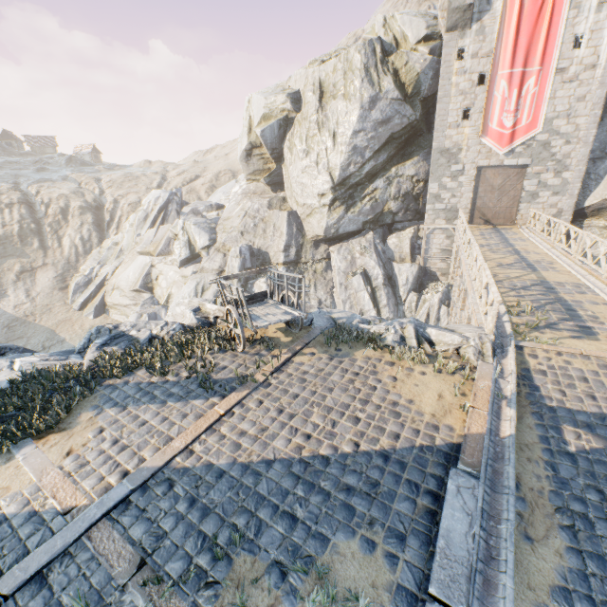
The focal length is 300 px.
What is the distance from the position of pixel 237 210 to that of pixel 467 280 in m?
25.1

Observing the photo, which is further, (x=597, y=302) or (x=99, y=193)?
(x=99, y=193)

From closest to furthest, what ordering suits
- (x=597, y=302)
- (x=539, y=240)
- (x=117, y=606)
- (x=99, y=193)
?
(x=117, y=606) → (x=597, y=302) → (x=539, y=240) → (x=99, y=193)

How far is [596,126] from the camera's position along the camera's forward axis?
18031 mm

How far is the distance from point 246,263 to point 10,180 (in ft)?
168

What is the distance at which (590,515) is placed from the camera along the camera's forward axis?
14.2ft

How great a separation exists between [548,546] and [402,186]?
79.8 ft

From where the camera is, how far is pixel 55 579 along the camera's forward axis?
3.38 metres

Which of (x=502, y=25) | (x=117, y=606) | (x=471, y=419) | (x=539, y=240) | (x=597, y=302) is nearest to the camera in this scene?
(x=117, y=606)

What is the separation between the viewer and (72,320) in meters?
29.7

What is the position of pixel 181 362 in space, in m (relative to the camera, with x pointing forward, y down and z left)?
(7.32, 1.43, 2.94)

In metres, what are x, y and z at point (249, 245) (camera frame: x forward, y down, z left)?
(28.41, -5.46, 5.02)

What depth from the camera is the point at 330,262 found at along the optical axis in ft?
89.0

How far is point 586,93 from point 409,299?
15818 millimetres

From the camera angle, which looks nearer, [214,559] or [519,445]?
[214,559]

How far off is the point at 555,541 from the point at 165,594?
495cm

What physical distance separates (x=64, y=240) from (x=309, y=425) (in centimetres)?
4564

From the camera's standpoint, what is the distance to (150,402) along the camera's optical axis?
604 centimetres

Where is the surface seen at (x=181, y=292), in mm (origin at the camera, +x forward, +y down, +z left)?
(27750, -997, 11143)

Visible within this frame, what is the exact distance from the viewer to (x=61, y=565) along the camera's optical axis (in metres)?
3.50

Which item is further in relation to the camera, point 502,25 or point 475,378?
point 502,25

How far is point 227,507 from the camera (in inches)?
159

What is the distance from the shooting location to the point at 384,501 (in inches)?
158
